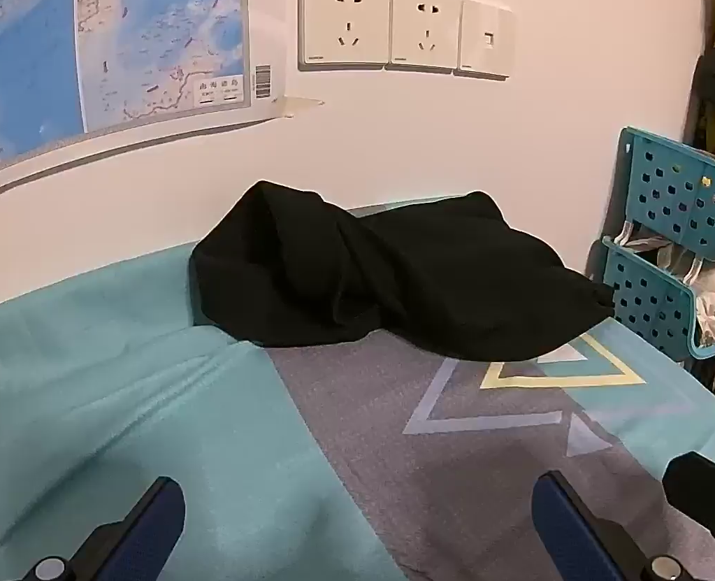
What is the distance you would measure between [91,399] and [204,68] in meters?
0.286

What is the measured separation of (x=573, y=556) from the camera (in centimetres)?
7.7

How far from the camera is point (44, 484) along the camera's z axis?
7.98 inches

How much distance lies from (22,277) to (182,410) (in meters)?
0.221

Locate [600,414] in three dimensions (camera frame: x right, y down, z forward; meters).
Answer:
(0.186, 0.088, 0.277)

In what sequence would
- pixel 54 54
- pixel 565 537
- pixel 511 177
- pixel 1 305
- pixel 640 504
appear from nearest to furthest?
pixel 565 537 < pixel 640 504 < pixel 54 54 < pixel 1 305 < pixel 511 177

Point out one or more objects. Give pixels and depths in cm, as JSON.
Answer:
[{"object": "black garment", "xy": [390, 275], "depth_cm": 36.1}]

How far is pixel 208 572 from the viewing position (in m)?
0.174

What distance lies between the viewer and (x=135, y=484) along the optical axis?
0.221 metres

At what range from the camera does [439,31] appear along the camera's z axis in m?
0.385

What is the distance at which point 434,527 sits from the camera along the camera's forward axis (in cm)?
20.5

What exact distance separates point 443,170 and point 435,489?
0.368 m

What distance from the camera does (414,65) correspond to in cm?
39.7

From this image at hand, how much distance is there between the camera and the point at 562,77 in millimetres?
485

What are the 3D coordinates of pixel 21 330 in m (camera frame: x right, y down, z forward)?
(-0.315, 0.023, 0.309)

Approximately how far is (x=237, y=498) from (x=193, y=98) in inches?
12.42

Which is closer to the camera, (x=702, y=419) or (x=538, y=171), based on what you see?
(x=702, y=419)

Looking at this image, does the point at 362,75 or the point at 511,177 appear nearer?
the point at 362,75
